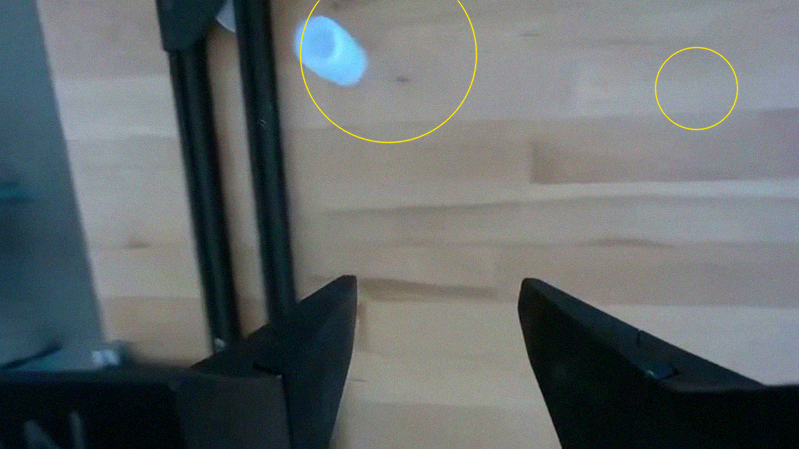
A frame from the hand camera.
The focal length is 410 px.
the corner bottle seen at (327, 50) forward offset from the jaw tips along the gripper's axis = 176 mm
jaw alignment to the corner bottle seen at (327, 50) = left by 58 mm, up by 74 mm
